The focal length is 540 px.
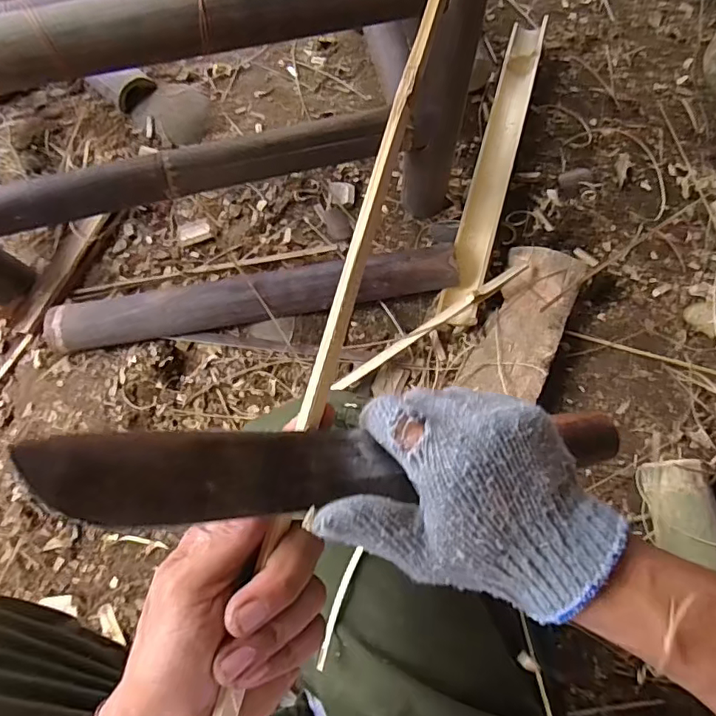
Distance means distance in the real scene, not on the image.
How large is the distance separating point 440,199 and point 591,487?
0.440 metres

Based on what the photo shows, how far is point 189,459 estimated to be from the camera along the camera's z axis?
0.236 m

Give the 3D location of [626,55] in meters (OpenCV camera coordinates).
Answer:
(0.458, -0.517, 0.859)

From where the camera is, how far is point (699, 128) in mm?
804

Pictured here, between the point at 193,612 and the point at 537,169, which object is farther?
the point at 537,169

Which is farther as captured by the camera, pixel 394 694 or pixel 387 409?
pixel 394 694

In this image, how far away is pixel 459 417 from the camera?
274mm

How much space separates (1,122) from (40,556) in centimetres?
68.1

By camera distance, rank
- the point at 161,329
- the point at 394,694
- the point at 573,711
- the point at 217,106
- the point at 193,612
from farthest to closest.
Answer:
the point at 217,106
the point at 161,329
the point at 573,711
the point at 394,694
the point at 193,612

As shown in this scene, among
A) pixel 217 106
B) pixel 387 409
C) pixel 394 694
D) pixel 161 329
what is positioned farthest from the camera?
pixel 217 106

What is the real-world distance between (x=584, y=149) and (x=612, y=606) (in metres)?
0.739

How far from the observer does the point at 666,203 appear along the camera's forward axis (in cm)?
77.2

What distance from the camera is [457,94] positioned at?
0.589 m

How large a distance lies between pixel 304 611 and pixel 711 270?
75.5 cm

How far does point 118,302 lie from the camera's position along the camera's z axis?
0.738 metres

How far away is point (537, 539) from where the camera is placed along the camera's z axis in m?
0.265

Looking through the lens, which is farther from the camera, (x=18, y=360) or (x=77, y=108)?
(x=77, y=108)

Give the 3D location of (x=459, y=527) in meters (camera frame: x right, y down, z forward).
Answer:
(0.048, 0.080, 0.258)

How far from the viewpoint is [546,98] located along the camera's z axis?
32.85 inches

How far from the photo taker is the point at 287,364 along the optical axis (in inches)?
29.31

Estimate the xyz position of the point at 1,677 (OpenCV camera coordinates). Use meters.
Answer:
(-0.212, 0.190, 0.348)

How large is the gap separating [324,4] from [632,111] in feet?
1.998

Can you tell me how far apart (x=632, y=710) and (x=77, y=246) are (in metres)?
0.941
